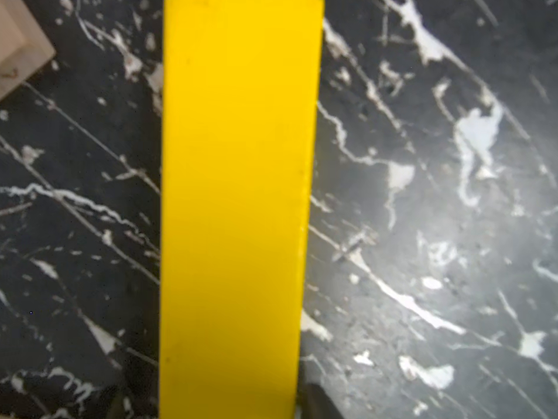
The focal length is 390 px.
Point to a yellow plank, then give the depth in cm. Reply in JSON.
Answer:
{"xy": [233, 206], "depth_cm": 7.7}

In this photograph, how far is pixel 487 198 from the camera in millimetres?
98

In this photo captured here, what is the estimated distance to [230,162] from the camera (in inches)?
2.93

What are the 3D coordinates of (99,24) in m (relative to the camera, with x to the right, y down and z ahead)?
(-0.039, -0.038, 0.079)

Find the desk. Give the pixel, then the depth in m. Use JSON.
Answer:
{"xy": [518, 206], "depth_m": 0.099}

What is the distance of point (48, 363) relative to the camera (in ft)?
0.31

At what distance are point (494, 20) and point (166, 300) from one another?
88 mm

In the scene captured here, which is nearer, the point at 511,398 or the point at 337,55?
the point at 337,55

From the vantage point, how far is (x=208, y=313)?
0.08 m

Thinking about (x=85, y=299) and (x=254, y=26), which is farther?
(x=85, y=299)

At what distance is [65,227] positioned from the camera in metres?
0.09

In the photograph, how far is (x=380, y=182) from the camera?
0.09 m

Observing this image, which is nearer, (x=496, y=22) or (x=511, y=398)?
(x=496, y=22)

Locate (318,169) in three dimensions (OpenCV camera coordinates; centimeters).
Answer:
(0.8, -0.9, 9.1)

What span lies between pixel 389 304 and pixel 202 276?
47 millimetres

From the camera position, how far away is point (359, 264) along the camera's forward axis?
98 mm

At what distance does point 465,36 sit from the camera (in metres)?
0.09

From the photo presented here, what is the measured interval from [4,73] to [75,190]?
0.091 feet
